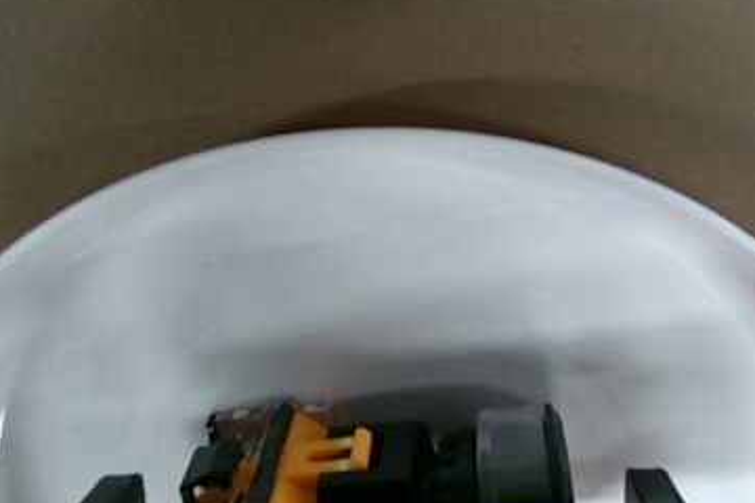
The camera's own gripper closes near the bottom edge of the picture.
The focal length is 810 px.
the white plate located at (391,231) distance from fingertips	6 centimetres
